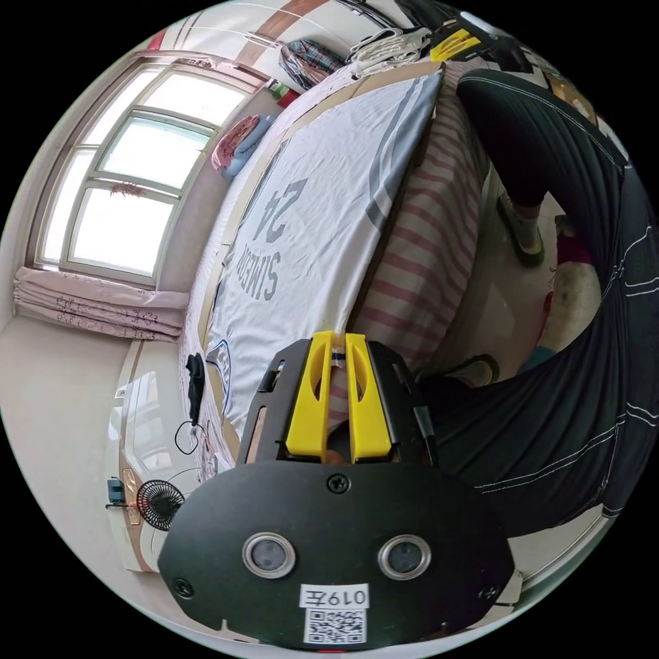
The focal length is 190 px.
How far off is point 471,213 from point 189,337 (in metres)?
2.112

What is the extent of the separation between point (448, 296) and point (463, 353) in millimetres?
563

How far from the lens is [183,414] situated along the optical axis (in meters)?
1.305

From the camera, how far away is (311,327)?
0.304 m

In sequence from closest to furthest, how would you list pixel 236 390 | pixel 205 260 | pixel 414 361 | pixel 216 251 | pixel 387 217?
pixel 387 217 < pixel 414 361 < pixel 236 390 < pixel 216 251 < pixel 205 260

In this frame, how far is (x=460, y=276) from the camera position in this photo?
1.325 ft

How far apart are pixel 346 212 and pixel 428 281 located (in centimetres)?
18.0

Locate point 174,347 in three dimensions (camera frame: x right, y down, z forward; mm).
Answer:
(-2055, 162, 2023)

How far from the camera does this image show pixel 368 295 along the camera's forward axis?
281 mm

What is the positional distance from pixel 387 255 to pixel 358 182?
6.09 inches

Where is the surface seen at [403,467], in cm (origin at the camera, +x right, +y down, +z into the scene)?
(2.3, 4.2, 5.0)

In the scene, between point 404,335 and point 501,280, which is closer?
point 404,335

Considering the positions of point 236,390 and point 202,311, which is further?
point 202,311

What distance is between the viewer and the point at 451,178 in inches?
9.68

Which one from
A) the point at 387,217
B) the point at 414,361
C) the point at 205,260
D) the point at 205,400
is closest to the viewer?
the point at 387,217

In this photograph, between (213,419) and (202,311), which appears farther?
(202,311)

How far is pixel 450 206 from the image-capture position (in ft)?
0.900

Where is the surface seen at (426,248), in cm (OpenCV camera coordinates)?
(15.3, -13.8, 27.1)

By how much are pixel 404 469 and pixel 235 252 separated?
938 mm

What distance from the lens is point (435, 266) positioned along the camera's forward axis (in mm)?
290

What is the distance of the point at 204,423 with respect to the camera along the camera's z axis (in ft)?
2.865

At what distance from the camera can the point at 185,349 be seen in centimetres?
165.2

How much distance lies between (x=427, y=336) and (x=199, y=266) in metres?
2.623
